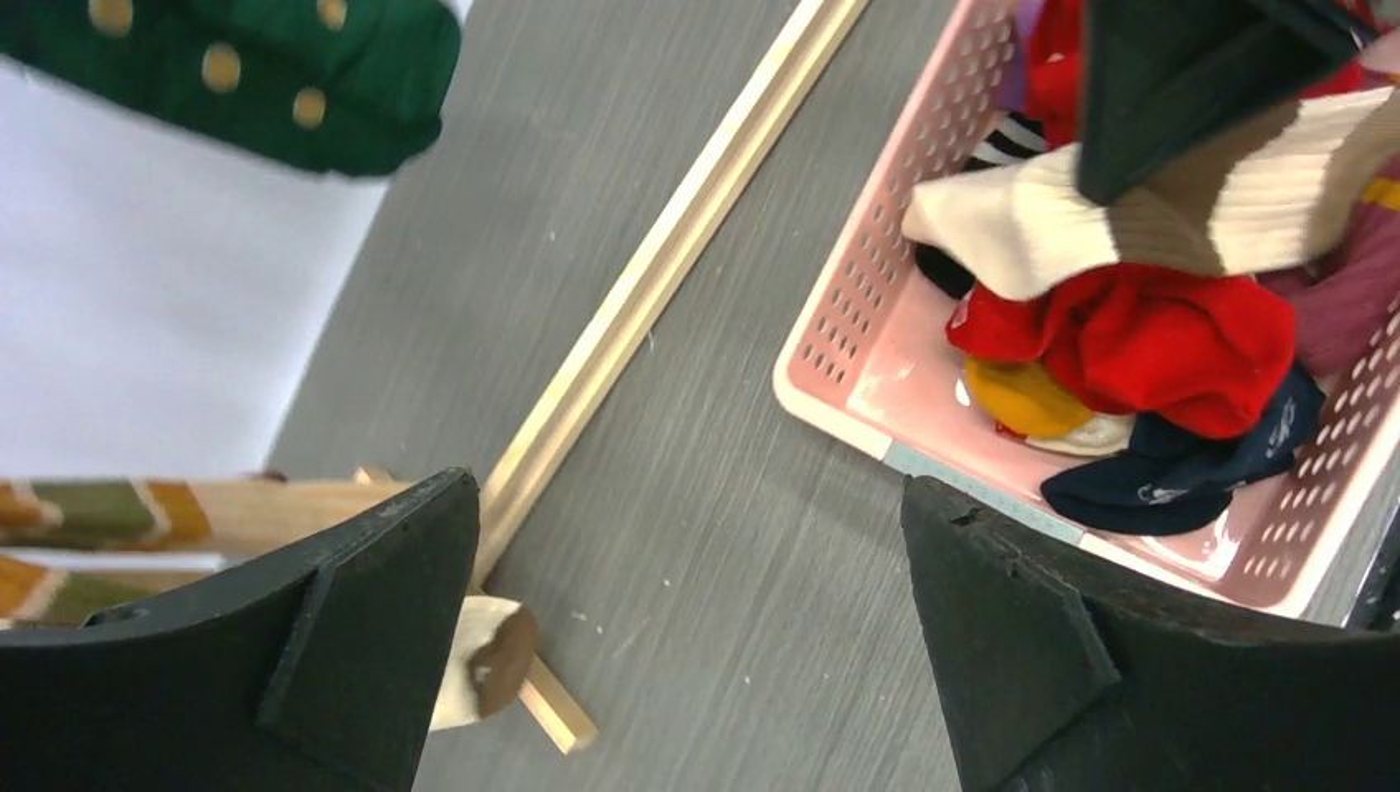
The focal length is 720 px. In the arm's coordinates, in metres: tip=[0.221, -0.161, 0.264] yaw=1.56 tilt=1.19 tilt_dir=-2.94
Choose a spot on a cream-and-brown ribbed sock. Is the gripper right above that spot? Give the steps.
Cream-and-brown ribbed sock: pixel (1242, 207)
Spot straight below the gripper: (919, 551)
Offset right in the image ~ 0.137 m
Offset up in the image ~ 0.107 m
Image right, in the arm's axes = (cos(yaw), sin(yaw)) = (cos(1.56), sin(1.56)) = (0.011, 1.000)
Image up, in the arm's axes = (-sin(yaw), cos(yaw)) = (-1.000, 0.011)
Move = offset right * image right + offset up * image up = 0.137 * (0.011, 1.000) + 0.107 * (-1.000, 0.011) = (-0.105, 0.138) m
New position = tip + move = (0.221, -0.161) + (-0.105, 0.138) = (0.116, -0.023) m
Length of the move = sqrt((-0.105)**2 + 0.138**2) = 0.173 m
Lined up (within 0.02 m)? 0.173 >= 0.02, so no
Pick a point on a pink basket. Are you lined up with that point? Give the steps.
Pink basket: pixel (867, 378)
Spot straight below the gripper: (919, 551)
Offset right in the image ~ -0.020 m
Offset up in the image ~ 0.093 m
Image right, in the arm's axes = (cos(yaw), sin(yaw)) = (cos(1.56), sin(1.56)) = (0.011, 1.000)
Image up, in the arm's axes = (-sin(yaw), cos(yaw)) = (-1.000, 0.011)
Move = offset right * image right + offset up * image up = -0.020 * (0.011, 1.000) + 0.093 * (-1.000, 0.011) = (-0.093, -0.019) m
New position = tip + move = (0.221, -0.161) + (-0.093, -0.019) = (0.128, -0.180) m
Length of the move = sqrt((-0.093)**2 + (-0.019)**2) = 0.095 m
Lined up (within 0.02 m)? 0.095 >= 0.02, so no
